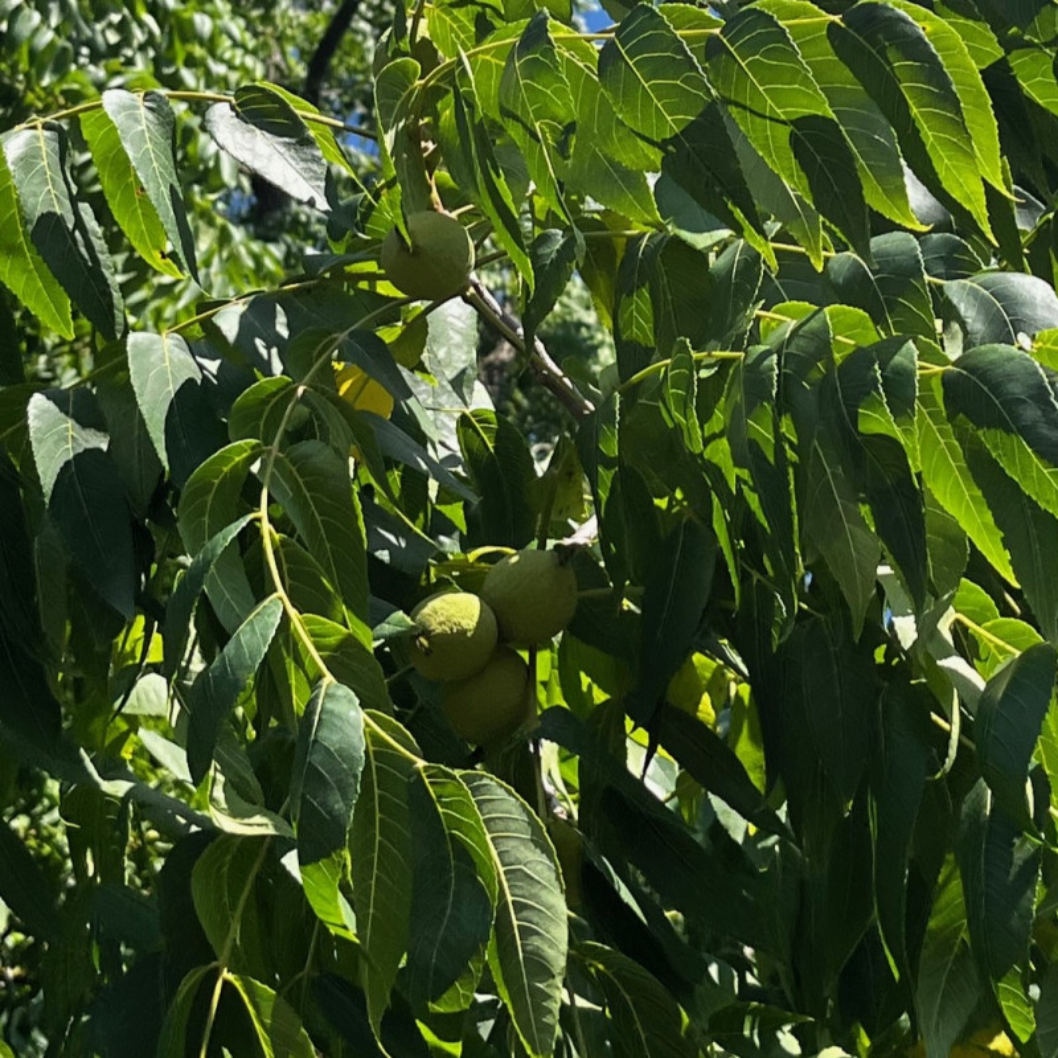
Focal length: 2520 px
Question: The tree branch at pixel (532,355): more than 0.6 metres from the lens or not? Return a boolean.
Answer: True

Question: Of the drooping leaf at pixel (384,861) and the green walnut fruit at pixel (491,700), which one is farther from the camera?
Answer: I'd go with the green walnut fruit.

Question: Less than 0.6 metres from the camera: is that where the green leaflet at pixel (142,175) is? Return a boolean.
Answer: False

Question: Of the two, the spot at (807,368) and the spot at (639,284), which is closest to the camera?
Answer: It looks like the spot at (807,368) is nearer.

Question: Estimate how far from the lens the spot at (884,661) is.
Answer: I'd estimate 1.23 metres.

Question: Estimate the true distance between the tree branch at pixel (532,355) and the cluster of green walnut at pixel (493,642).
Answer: My estimate is 0.18 metres.

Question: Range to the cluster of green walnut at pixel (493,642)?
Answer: I'd say 1.23 metres.

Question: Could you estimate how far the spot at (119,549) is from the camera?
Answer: It's 1.20 metres away.

